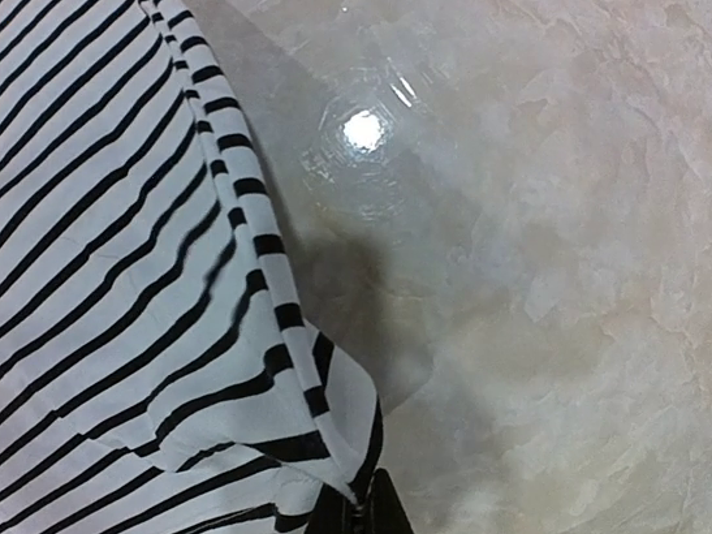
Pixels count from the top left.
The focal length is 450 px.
The picture puts the spot at pixel column 452, row 377 at a depth of 8 in.
Seen from the camera, the spot at pixel column 102, row 403 lies at a depth of 7 in.
The distance between the lens and the spot at pixel column 631, row 21 is 7 in.
